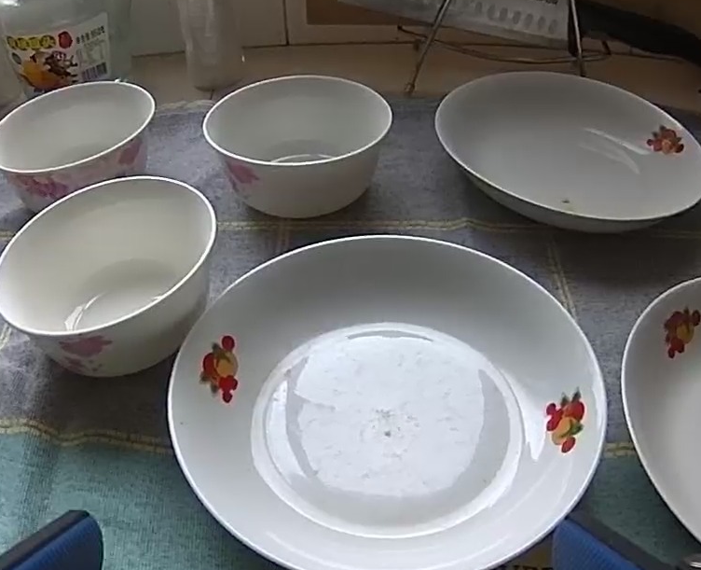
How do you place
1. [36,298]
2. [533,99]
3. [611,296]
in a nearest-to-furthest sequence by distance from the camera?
[36,298] → [611,296] → [533,99]

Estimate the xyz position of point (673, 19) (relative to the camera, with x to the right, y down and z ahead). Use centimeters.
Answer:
(26.1, -22.0, 49.4)

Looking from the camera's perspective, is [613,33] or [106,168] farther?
[613,33]

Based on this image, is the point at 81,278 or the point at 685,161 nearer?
the point at 81,278

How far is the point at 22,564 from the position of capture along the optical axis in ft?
0.334

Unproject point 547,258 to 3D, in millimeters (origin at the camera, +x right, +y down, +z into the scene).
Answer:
(111, -16, 383)

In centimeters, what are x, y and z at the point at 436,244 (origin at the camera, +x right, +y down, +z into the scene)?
(4.2, -2.0, 33.9)

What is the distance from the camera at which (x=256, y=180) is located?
0.374 meters

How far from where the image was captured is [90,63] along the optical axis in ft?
1.674

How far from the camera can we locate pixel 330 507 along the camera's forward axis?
10.30 inches

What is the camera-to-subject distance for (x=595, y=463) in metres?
0.245

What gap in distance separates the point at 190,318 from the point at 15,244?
103mm

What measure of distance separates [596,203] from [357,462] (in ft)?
0.778

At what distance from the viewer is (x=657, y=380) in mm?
298

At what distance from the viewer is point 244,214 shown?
16.40 inches

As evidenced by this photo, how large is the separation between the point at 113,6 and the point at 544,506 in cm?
47.7

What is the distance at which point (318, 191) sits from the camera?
379 millimetres

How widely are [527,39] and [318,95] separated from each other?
18.5cm

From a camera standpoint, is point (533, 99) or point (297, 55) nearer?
point (533, 99)

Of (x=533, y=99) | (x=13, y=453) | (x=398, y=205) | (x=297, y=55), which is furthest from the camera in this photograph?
(x=297, y=55)

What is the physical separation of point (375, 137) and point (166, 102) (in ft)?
0.707

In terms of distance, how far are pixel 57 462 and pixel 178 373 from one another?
71 mm

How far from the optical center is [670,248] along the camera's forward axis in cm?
39.2
